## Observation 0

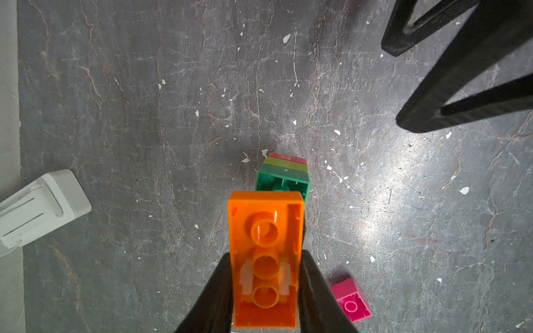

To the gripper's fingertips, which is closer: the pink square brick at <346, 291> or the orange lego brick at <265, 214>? the orange lego brick
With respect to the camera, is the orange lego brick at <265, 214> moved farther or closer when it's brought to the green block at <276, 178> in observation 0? farther
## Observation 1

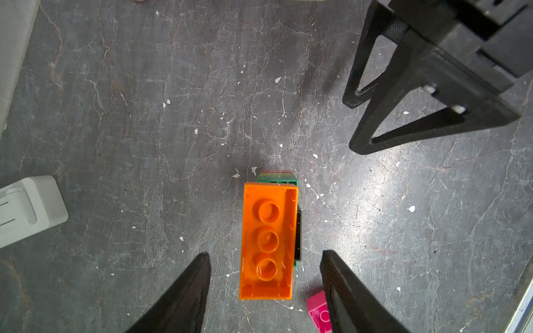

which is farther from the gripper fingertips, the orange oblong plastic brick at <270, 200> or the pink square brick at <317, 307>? the pink square brick
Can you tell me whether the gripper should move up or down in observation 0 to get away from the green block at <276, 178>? down
